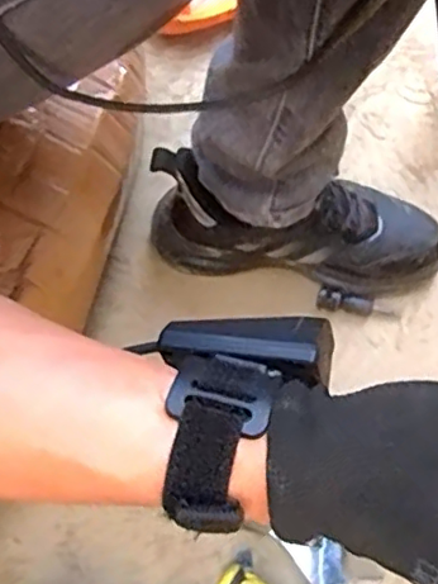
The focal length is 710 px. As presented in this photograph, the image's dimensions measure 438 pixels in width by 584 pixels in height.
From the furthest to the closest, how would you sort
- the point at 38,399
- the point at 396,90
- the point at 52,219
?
the point at 396,90
the point at 52,219
the point at 38,399

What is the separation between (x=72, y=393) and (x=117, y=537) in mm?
376

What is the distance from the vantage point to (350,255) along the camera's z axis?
61.6 centimetres

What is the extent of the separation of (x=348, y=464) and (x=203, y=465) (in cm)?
4.7

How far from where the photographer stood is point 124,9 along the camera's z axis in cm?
35.9

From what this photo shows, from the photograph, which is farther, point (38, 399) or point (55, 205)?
point (55, 205)

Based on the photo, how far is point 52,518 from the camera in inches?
22.84

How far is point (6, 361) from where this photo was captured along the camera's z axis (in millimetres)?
242

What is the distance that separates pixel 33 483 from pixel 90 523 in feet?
1.199

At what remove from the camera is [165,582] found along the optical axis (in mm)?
556

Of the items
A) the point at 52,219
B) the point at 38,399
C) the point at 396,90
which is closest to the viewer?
the point at 38,399

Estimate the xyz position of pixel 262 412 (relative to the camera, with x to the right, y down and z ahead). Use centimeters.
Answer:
(1.5, 4.0, 23.3)

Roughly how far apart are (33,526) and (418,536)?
439 mm

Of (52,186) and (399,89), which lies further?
(399,89)

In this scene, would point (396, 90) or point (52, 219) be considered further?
point (396, 90)

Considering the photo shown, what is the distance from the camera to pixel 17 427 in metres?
0.231

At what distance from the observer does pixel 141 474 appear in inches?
8.97

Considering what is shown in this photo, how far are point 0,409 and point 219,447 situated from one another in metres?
0.072

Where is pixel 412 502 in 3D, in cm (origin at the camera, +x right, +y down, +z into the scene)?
(6.0, 6.5, 21.2)

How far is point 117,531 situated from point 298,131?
0.350 metres

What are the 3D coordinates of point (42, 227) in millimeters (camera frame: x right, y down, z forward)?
(-125, -45, 514)

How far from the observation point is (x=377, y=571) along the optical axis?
1.798 ft

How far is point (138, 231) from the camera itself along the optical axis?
69.0 centimetres
